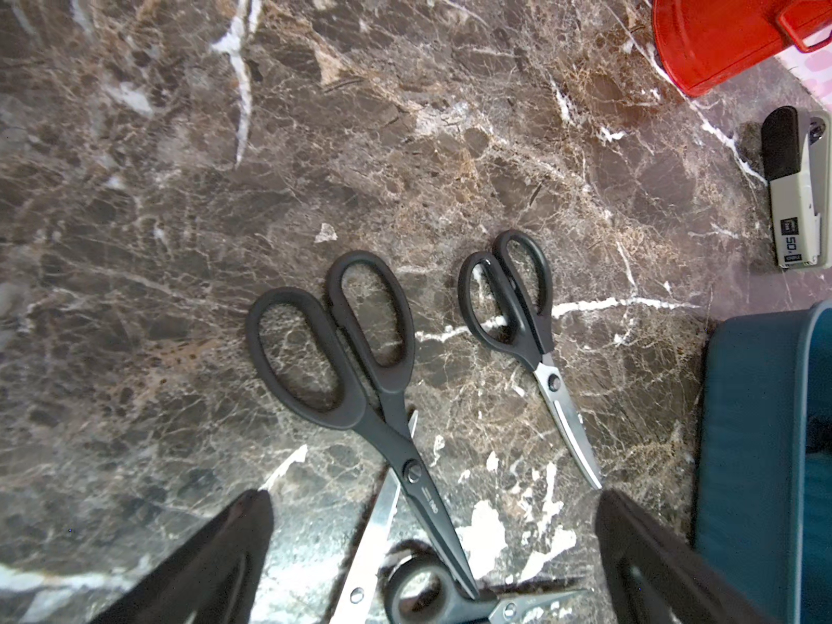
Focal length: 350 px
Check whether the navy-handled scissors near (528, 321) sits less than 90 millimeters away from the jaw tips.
no
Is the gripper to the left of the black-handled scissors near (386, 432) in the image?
no
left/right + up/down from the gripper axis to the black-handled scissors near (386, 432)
left 2.1 centimeters; down 3.3 centimeters
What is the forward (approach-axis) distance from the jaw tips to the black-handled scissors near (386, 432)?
around 5.9 centimeters
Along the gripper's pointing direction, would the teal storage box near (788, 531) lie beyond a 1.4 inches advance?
yes
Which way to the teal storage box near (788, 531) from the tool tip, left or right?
right
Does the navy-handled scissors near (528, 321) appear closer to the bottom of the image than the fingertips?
no
